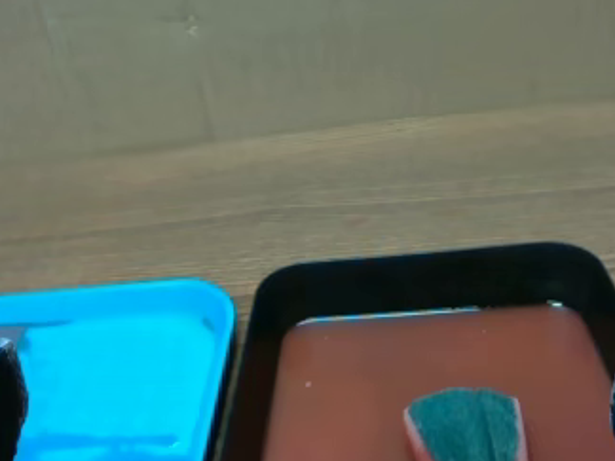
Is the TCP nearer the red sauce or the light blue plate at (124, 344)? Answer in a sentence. Of the red sauce and the light blue plate, the one closer to the gripper's fingertips is the red sauce.
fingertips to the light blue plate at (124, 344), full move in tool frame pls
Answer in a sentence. In gripper coordinates, the offset from the fingertips to the light blue plate at (124, 344) is 12.0 centimetres to the left, 19.8 centimetres down and 22.5 centimetres forward.
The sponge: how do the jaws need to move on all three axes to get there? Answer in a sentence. The gripper-frame move from the fingertips to the sponge is 6.3 centimetres to the right, 14.6 centimetres down and 12.2 centimetres forward.
